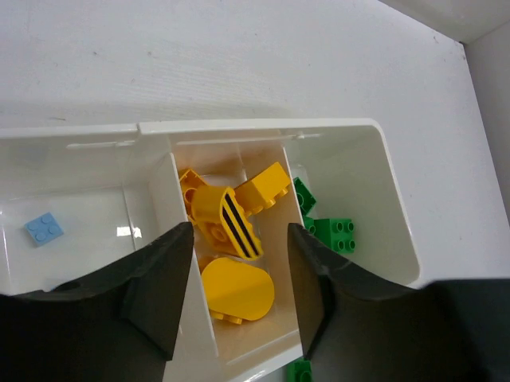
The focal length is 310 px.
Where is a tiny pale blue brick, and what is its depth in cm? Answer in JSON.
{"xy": [43, 228], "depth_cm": 19.8}
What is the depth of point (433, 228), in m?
0.43
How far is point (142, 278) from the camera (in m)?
0.09
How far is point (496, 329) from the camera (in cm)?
3.1
